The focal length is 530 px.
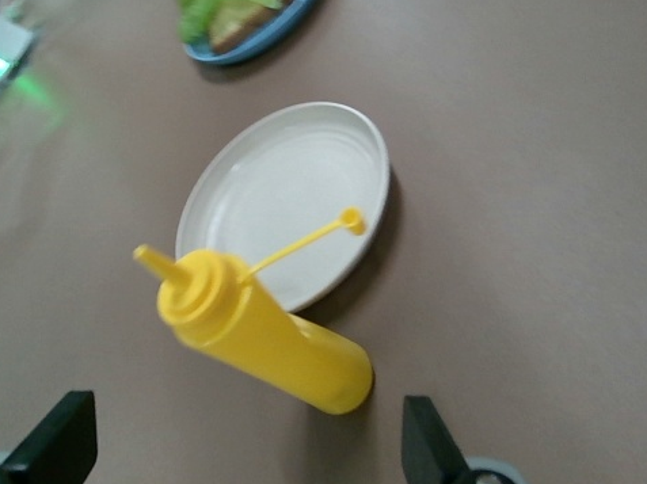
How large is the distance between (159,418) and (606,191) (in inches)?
13.65

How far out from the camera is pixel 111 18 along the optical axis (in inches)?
34.47

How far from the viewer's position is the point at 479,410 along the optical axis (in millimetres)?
293

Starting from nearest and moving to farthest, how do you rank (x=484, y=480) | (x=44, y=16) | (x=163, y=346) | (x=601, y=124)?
(x=484, y=480) < (x=601, y=124) < (x=163, y=346) < (x=44, y=16)

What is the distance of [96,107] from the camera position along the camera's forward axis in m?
0.73

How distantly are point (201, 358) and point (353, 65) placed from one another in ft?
0.96

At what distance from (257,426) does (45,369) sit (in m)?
0.27

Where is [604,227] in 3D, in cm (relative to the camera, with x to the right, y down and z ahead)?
(15.8, -0.9, 30.5)

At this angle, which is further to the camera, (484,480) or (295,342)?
(295,342)

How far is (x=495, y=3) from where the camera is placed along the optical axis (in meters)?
0.43

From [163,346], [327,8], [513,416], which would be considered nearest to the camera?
[513,416]

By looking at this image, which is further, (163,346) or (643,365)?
(163,346)

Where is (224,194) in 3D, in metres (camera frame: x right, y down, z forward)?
(-0.090, -0.043, 0.472)

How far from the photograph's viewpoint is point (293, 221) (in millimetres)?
421

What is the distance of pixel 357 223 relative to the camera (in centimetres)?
31.9

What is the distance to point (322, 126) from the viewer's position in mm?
446

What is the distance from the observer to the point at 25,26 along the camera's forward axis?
1.16 meters

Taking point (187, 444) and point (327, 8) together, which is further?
point (327, 8)

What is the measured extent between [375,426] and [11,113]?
36.11 inches

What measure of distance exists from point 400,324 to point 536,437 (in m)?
0.10

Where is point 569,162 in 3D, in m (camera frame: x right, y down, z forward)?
(0.152, -0.050, 0.333)

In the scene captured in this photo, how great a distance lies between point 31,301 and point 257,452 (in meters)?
0.37

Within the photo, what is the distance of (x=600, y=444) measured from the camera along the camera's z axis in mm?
260
